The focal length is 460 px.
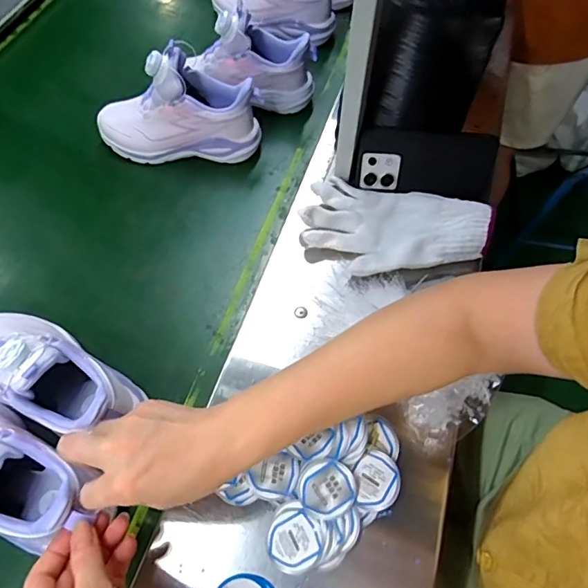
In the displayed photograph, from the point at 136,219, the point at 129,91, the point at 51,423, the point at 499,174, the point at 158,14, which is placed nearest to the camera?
the point at 51,423

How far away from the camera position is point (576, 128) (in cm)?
141.3

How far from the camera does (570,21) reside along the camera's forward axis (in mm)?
860

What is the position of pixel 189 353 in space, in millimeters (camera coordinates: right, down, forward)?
(-114, 64, 499)

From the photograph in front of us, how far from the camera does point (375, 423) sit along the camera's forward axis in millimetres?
423

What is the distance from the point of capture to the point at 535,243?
1.221 metres

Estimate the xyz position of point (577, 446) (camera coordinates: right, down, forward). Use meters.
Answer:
(0.185, 0.099, 0.298)

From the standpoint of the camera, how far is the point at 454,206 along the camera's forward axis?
53.0cm

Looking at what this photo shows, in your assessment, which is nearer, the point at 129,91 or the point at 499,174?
the point at 129,91

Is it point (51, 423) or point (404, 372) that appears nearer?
point (404, 372)

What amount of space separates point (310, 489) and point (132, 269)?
0.329 meters

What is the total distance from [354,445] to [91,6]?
0.879 meters

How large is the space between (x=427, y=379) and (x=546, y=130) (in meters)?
0.879

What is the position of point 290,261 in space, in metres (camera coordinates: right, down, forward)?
(-0.004, -0.040, 0.564)

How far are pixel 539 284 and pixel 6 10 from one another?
0.928 metres

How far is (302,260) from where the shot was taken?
56.3 centimetres

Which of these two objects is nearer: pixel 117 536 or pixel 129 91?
pixel 117 536

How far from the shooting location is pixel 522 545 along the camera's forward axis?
0.332 meters

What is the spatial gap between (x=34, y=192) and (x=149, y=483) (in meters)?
0.483

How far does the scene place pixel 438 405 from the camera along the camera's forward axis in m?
0.428

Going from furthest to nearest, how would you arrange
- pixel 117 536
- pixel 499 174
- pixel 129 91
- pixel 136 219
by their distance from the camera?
1. pixel 499 174
2. pixel 129 91
3. pixel 136 219
4. pixel 117 536

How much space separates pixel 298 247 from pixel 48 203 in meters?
0.344

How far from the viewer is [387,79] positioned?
0.517 metres
